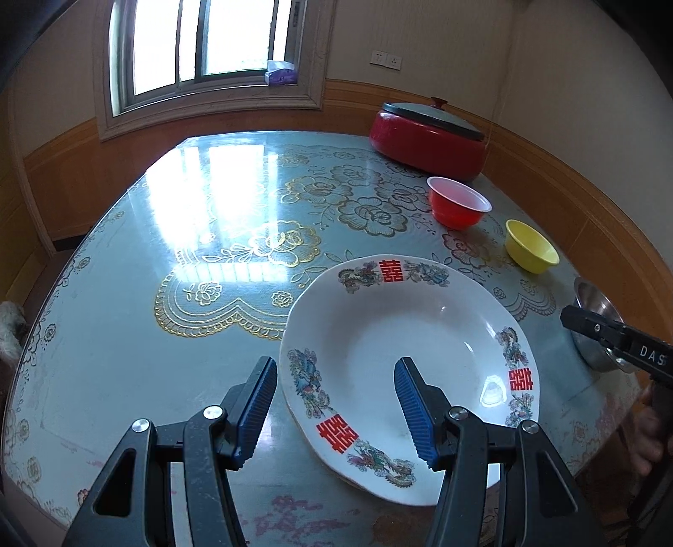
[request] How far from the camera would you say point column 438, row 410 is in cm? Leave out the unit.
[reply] 7.8
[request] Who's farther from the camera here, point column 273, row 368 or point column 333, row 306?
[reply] point column 333, row 306
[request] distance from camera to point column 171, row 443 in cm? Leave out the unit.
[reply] 6.1
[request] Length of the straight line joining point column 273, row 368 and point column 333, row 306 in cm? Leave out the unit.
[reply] 8.5
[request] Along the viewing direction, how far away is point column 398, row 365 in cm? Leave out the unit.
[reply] 11.5
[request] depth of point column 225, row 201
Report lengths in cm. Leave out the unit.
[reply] 36.2
